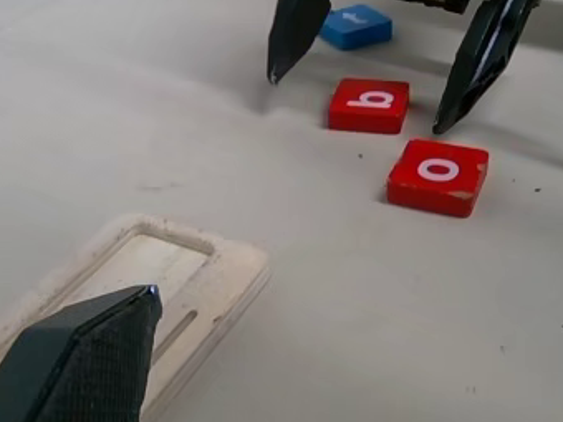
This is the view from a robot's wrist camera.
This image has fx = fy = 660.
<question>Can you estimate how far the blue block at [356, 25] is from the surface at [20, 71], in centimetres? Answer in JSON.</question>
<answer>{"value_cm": 16.8}</answer>
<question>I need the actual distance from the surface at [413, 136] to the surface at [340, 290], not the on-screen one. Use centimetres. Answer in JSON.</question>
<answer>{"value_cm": 9.3}</answer>
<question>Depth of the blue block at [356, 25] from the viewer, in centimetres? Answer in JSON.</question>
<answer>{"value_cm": 33.2}</answer>
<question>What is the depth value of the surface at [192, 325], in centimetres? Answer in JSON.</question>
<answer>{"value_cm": 18.8}</answer>
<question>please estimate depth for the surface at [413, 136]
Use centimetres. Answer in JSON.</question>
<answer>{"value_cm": 26.4}</answer>
